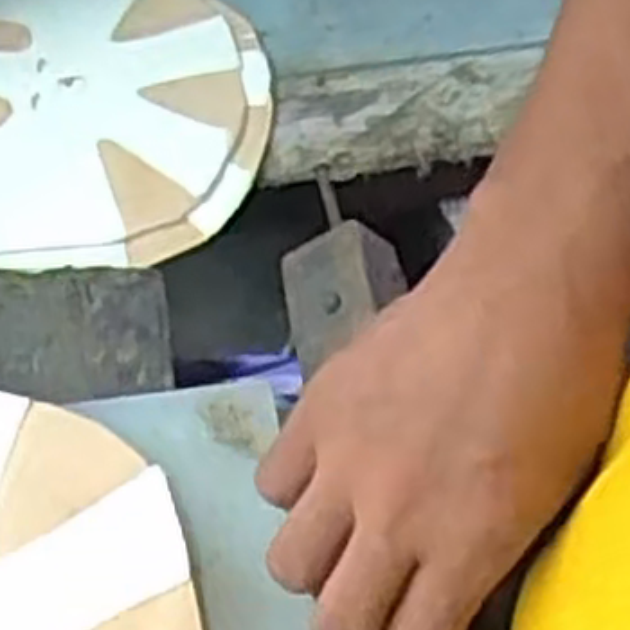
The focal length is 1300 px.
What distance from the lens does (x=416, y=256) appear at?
0.850 meters

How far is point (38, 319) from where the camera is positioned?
0.536 metres

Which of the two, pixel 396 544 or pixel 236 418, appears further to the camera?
pixel 236 418

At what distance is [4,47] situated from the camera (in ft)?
2.294

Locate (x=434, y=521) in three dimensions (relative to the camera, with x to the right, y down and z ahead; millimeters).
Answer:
(37, 63, 411)

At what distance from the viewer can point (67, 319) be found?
0.539 metres

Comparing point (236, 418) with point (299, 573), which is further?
point (236, 418)

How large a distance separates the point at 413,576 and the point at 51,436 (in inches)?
5.90

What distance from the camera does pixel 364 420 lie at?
0.427 metres

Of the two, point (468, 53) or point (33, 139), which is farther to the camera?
point (468, 53)

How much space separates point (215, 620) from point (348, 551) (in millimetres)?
70

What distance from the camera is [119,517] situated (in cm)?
47.0

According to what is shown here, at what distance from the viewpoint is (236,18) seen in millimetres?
739

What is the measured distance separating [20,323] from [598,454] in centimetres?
24.2

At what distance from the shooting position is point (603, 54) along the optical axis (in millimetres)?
426

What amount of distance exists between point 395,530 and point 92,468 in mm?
124

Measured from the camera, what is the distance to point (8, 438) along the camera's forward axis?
18.96 inches

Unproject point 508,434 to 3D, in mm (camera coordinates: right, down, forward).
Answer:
(60, 37, 415)

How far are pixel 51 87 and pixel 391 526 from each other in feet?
1.232

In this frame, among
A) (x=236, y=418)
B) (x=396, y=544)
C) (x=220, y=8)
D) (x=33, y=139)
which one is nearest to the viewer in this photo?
(x=396, y=544)

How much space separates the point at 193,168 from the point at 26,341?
182 millimetres

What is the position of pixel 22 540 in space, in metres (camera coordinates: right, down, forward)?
(-0.104, 0.080, 0.463)

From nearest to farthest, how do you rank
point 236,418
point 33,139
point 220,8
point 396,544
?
point 396,544
point 236,418
point 33,139
point 220,8
